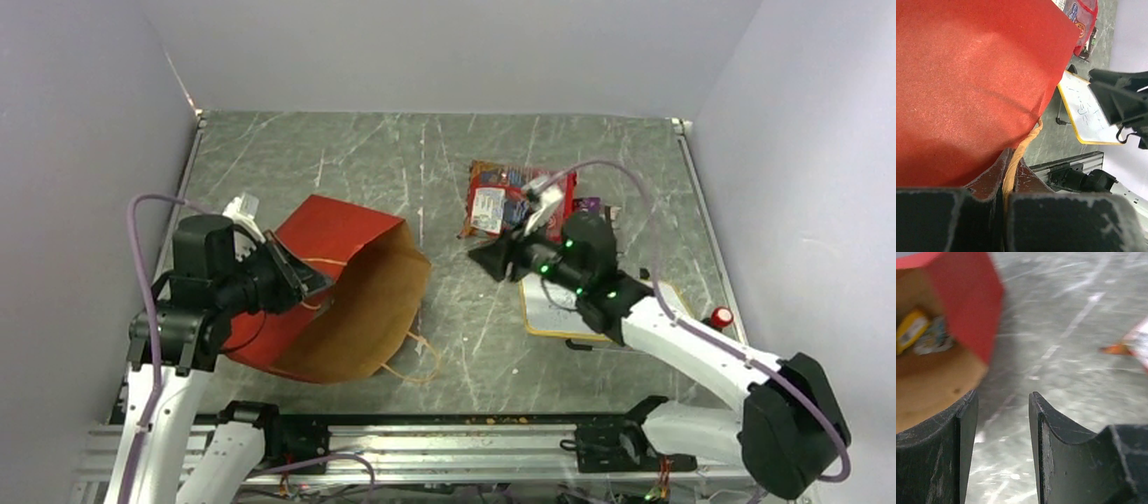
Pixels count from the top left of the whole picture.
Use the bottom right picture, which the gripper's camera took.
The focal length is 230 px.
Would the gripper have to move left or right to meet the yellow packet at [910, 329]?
left
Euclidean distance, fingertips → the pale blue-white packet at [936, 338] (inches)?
approximately 14 inches
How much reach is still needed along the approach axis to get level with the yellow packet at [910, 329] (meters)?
approximately 0.28 meters
